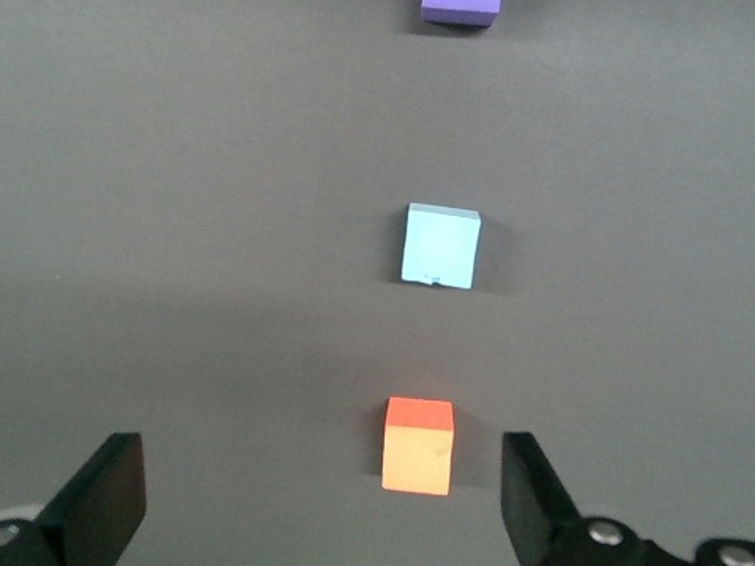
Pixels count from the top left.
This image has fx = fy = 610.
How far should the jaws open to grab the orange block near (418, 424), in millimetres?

59 millimetres

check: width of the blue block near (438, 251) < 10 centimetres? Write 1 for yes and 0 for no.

1

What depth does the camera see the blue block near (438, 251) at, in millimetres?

518 millimetres

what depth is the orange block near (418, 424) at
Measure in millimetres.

552 millimetres

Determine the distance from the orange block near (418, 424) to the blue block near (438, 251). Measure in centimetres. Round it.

16 centimetres

